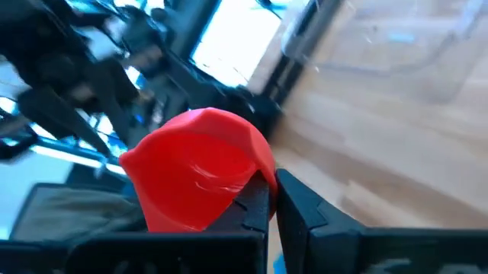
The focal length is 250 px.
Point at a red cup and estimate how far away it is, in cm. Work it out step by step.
Position in the image: (192, 164)
Edge pixels: (137, 194), (266, 141)
Size in the image = sqrt((266 - 137)^2 + (194 - 141)^2) = 139 px
True size ≈ 6.6 cm
Distance from the camera = focal length * true size / size in the image = 250 * 6.6 / 139 = 11.9 cm
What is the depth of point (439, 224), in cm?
27.6
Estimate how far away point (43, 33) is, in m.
0.202
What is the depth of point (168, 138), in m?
0.114
